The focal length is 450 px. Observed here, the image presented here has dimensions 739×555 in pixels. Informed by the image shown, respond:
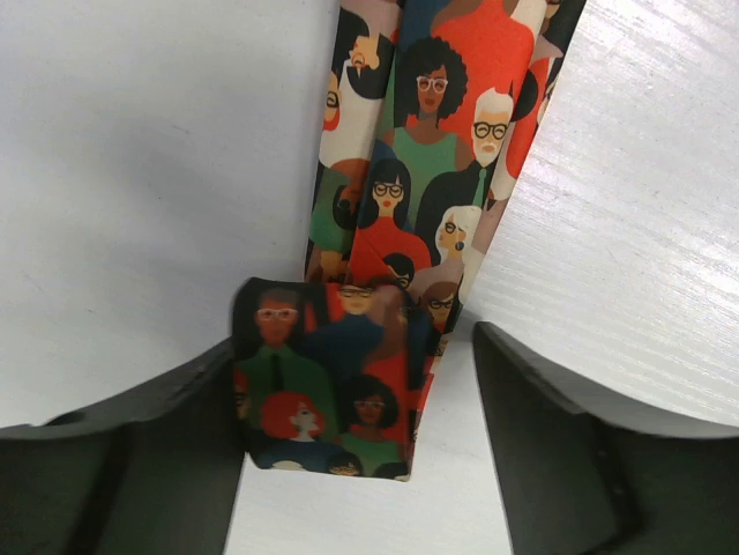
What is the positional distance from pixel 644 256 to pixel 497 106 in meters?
0.07

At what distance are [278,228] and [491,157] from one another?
2.61 inches

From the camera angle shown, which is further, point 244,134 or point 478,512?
point 478,512

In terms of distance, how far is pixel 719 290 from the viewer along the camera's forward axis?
0.15m

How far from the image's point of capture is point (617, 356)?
15.9cm

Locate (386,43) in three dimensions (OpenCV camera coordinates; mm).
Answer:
(3, -60, 113)

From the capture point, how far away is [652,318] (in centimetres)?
15.1

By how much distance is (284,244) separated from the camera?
0.14 metres

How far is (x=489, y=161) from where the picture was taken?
12.1cm

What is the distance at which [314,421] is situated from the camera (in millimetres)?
124

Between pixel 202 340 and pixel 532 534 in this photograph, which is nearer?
pixel 532 534

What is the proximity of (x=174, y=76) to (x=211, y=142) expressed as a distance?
0.02 meters

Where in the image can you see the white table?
(139, 175)

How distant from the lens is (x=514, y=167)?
0.413 feet

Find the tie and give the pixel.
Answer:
(433, 150)

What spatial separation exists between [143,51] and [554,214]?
12.5cm

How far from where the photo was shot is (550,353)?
0.520 feet

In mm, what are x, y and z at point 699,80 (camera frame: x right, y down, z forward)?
(87, -54, 120)
